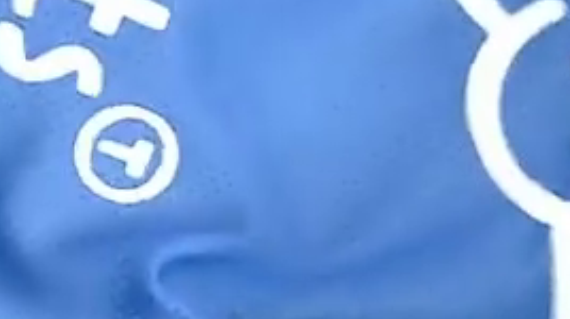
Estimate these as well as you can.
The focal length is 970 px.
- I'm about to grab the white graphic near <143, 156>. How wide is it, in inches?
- My estimate is 0.6 in.
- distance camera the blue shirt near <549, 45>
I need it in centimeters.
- The blue shirt near <549, 45> sits about 13.3 cm away.
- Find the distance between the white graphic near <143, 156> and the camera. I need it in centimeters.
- About 14.3 cm from the camera.
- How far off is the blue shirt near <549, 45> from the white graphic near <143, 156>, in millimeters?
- Straight line: 60 mm.
